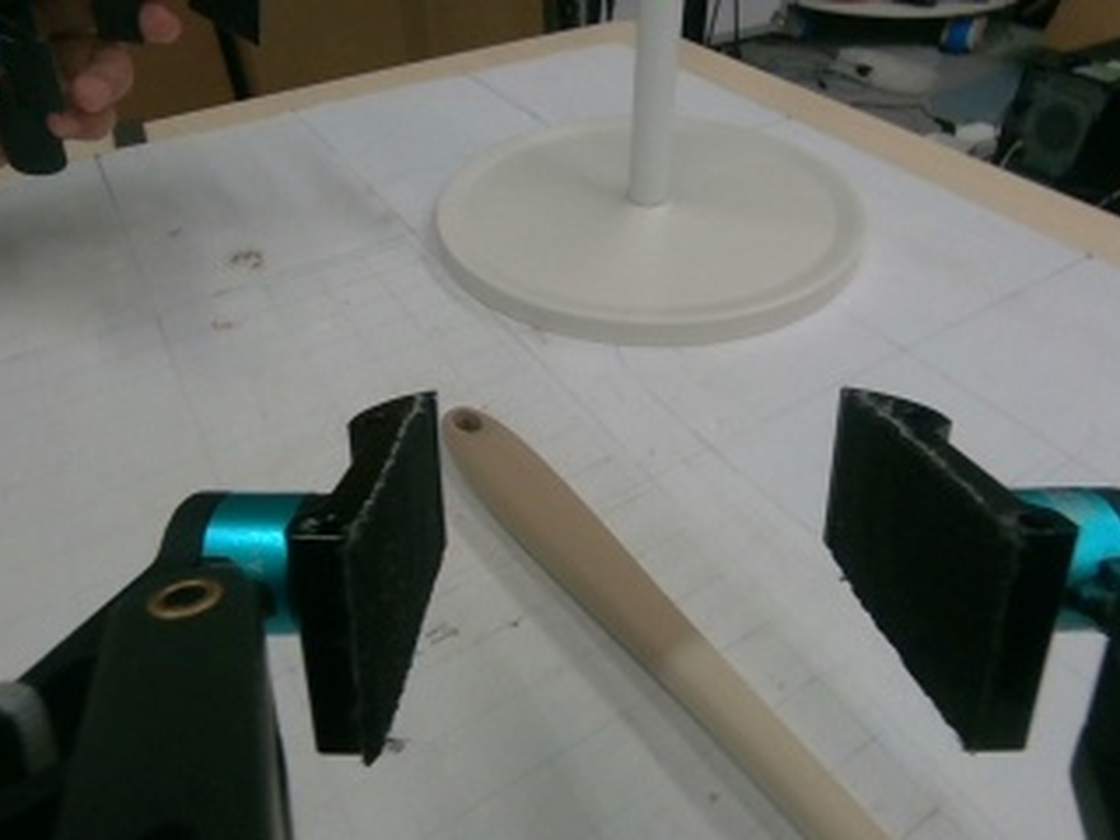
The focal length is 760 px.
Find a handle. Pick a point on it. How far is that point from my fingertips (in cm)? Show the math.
Where the fingertips would meet: at (619, 463), depth ~ 11.2 cm
Handle: at (607, 579), depth ~ 21.1 cm
Ahead = object depth - fingertip depth = 21.1 - 11.2 = 9.9 cm
Right of the fingertips ~ 0.5 cm
Down from the fingertips ~ 3.8 cm
Total distance = sqrt(ahead**2 + right**2 + down**2) = sqrt(9.9**2 + 0.5**2 + 3.8**2) = 10.6 cm
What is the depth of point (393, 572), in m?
0.078
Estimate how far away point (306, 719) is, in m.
0.195
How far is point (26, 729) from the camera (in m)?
0.063
